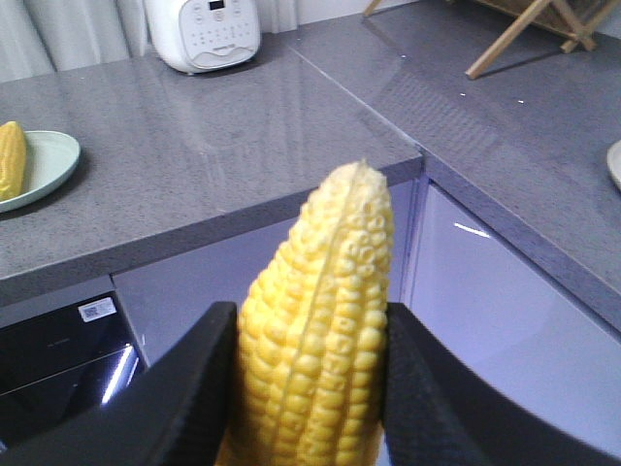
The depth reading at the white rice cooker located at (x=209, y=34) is 91.6 centimeters.
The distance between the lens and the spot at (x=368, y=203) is 9.9 centimeters.
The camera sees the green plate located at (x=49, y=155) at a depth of 71.4 centimeters.
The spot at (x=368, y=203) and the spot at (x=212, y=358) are 4.3 centimeters apart.
